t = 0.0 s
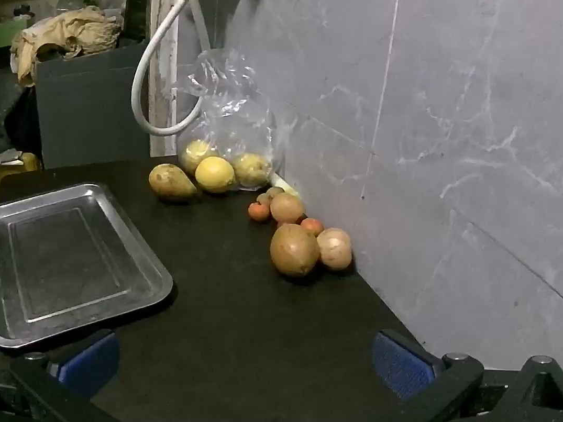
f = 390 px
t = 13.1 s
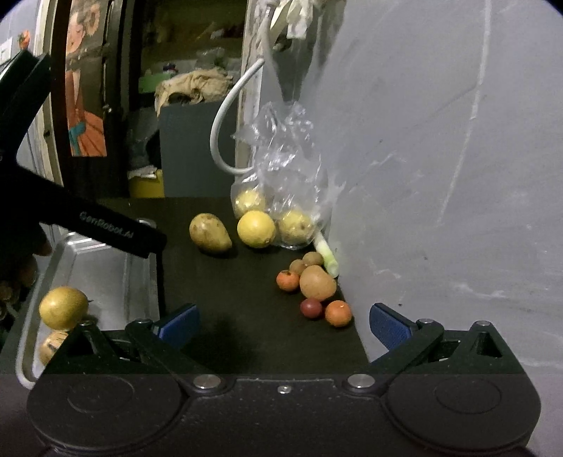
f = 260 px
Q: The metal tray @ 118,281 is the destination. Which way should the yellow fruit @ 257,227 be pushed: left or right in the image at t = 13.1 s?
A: Left.
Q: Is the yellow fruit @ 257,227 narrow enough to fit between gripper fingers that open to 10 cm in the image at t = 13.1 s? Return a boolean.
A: True
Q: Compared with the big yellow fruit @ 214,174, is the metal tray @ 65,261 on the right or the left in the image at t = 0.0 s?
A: Left.
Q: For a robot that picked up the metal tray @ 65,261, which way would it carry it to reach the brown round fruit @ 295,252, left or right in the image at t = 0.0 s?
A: Right.
